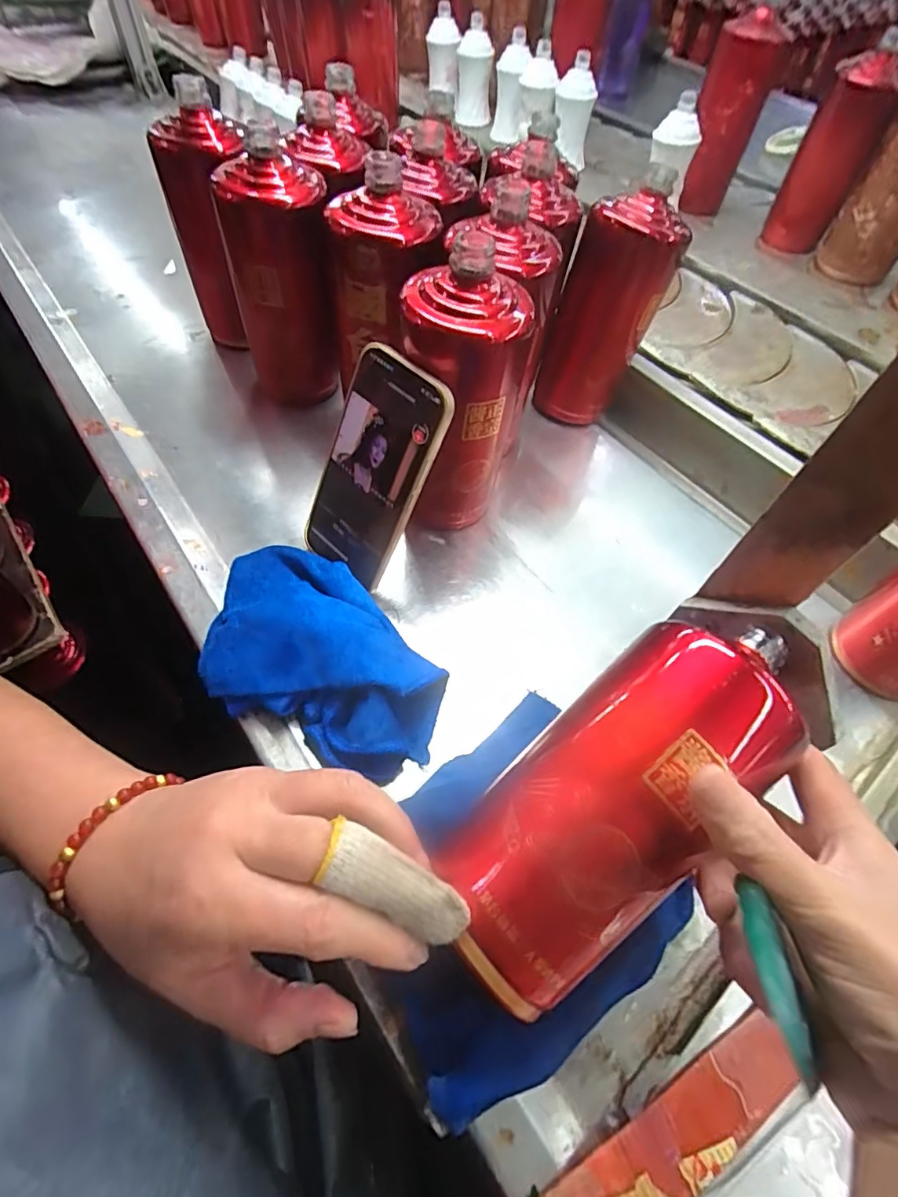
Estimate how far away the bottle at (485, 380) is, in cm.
36.5
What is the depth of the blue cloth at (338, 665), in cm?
33.5
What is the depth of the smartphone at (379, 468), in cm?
35.5
